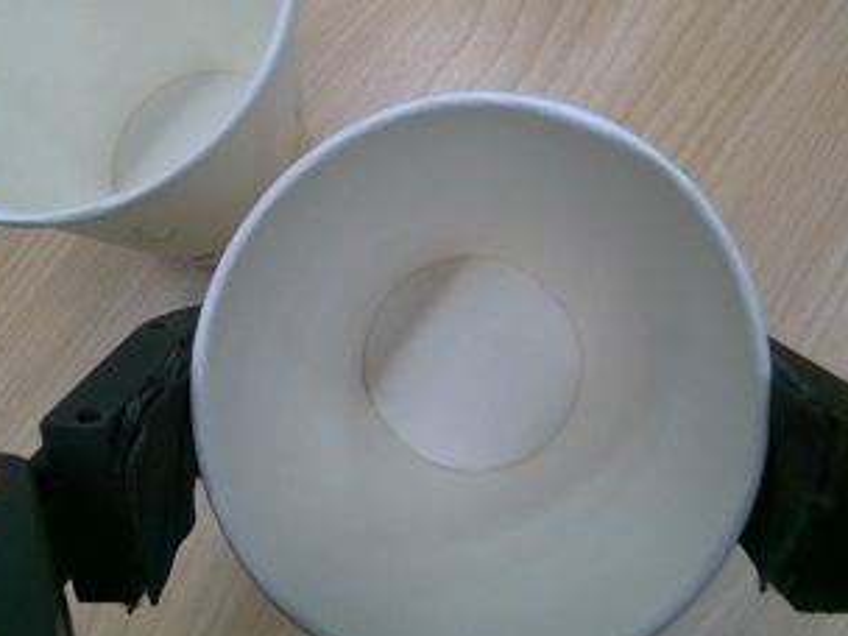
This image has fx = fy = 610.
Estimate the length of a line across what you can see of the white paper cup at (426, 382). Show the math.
Real size ≈ 7.1 cm
Opposite edges: (193, 382), (768, 382)
Apparent size = 768 - 193 = 575 px
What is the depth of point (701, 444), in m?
0.080
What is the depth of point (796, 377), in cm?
7.1
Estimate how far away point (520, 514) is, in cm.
10.1
